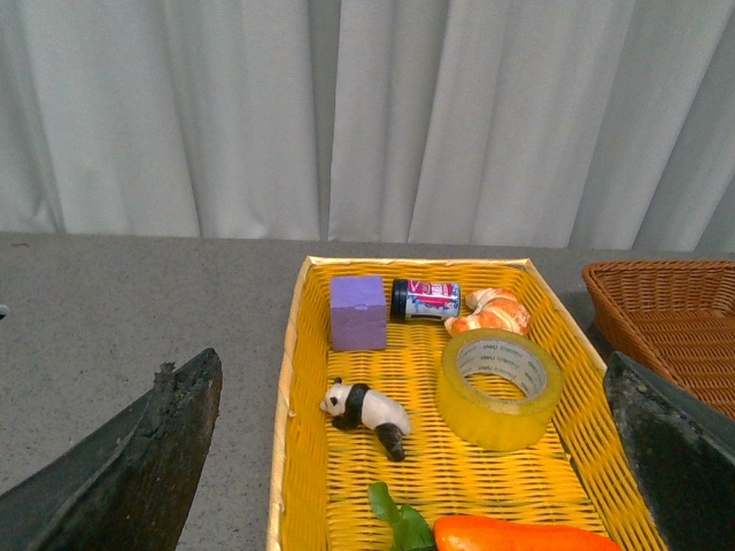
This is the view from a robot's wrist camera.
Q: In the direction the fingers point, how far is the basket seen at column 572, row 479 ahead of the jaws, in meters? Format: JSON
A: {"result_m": 0.169}
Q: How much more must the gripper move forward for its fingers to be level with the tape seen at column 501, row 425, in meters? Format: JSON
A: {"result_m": 0.193}
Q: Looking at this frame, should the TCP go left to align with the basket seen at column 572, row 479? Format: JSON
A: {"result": false}
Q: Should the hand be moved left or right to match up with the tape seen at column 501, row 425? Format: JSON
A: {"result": "right"}
